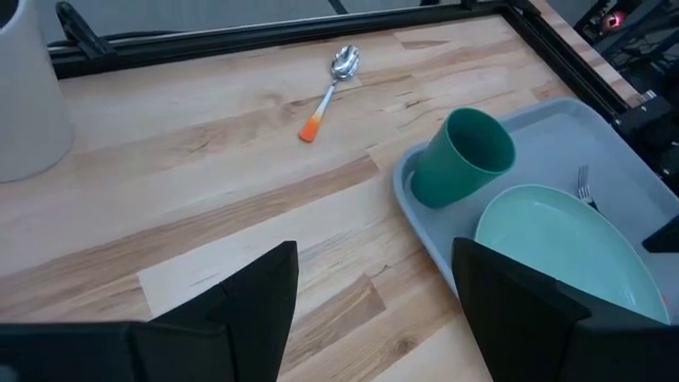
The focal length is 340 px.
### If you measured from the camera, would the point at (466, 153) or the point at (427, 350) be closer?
The point at (427, 350) is in front.

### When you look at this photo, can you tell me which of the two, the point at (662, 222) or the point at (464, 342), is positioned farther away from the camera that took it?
the point at (662, 222)

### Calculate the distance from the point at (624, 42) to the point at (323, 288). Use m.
2.572 metres

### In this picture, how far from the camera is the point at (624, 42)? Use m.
The depth is 2.007 metres.

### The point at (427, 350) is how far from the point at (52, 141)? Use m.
Straight line: 0.386 metres.

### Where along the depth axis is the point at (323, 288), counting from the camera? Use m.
It's roughly 0.328 metres from the lens.

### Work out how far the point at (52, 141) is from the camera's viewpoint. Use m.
0.293 metres from the camera.

